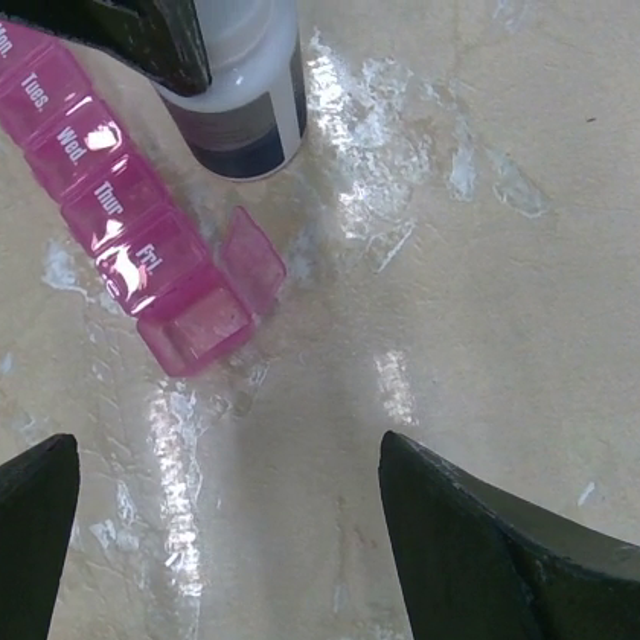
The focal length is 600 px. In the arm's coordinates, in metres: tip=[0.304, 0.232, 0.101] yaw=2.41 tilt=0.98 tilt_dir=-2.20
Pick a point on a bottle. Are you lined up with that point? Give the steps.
Bottle: at (243, 128)
Going straight down, the gripper lands at: (263, 440)
Gap right in the picture: about -0.001 m
Gap up in the picture: about 0.103 m
Picture right, in the arm's axes = (cos(yaw), sin(yaw)) = (cos(2.41), sin(2.41)) = (-0.744, 0.668)
Picture up, in the arm's axes = (-sin(yaw), cos(yaw)) = (-0.668, -0.744)
Move = gap right * picture right + gap up * picture up = -0.001 * (-0.744, 0.668) + 0.103 * (-0.668, -0.744) = (-0.068, -0.077) m
New position = tip + move = (0.304, 0.232) + (-0.068, -0.077) = (0.236, 0.155) m
Distance to move = sqrt((-0.068)^2 + (-0.077)^2) = 0.103 m
Lined up (within 0.02 m)? 0.103 >= 0.02, so no
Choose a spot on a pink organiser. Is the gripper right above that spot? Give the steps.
Pink organiser: at (195, 304)
Going straight down, the gripper lands at: (263, 440)
Gap right in the picture: about -0.023 m
Gap up in the picture: about 0.051 m
Picture right, in the arm's axes = (cos(yaw), sin(yaw)) = (cos(2.41), sin(2.41)) = (-0.744, 0.668)
Picture up, in the arm's axes = (-sin(yaw), cos(yaw)) = (-0.668, -0.744)
Move = gap right * picture right + gap up * picture up = -0.023 * (-0.744, 0.668) + 0.051 * (-0.668, -0.744) = (-0.017, -0.053) m
New position = tip + move = (0.304, 0.232) + (-0.017, -0.053) = (0.287, 0.179) m
Distance to move = sqrt((-0.017)^2 + (-0.053)^2) = 0.056 m
Lined up (within 0.02 m)? 0.056 >= 0.02, so no
